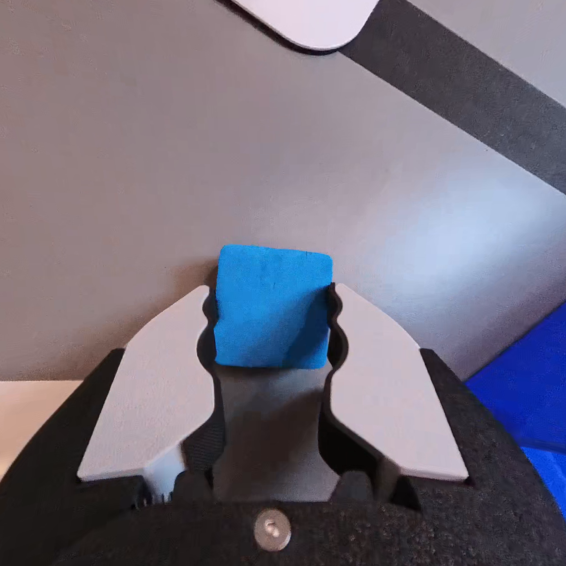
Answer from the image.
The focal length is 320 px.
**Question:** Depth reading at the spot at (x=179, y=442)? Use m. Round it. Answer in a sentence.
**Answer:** The camera sees the spot at (x=179, y=442) at a depth of 0.06 m.

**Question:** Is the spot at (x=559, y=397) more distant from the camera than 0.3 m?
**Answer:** Nope.

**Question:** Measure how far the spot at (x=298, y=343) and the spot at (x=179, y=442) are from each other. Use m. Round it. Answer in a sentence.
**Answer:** The spot at (x=298, y=343) and the spot at (x=179, y=442) are 0.07 m apart.

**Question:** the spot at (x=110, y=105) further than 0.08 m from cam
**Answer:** Yep.

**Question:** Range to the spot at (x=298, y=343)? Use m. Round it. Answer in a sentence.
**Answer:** The camera is separated from the spot at (x=298, y=343) by 0.13 m.

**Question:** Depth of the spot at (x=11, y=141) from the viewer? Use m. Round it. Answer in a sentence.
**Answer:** As far as I can tell, the spot at (x=11, y=141) is 0.14 m from the camera.

